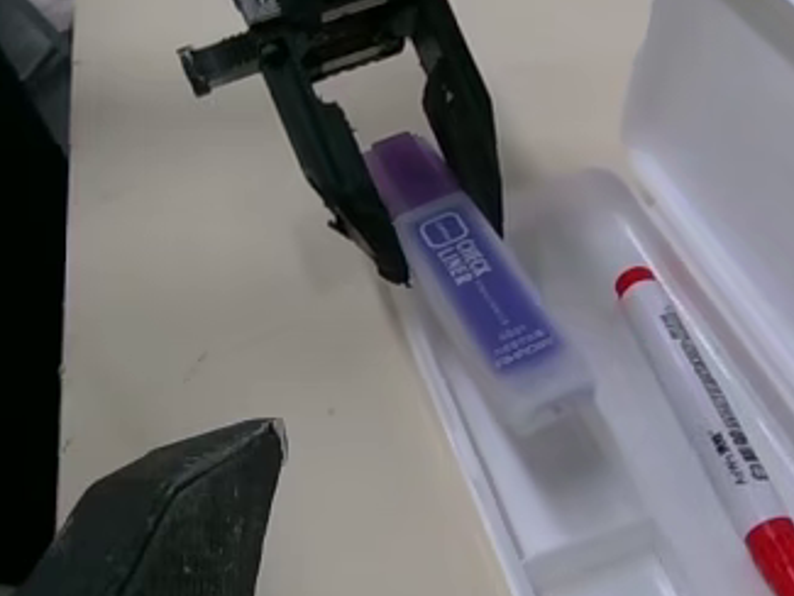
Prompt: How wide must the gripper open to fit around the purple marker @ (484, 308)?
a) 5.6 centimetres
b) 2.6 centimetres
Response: b

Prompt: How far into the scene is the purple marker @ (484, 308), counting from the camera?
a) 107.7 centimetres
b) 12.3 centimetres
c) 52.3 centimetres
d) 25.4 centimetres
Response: d

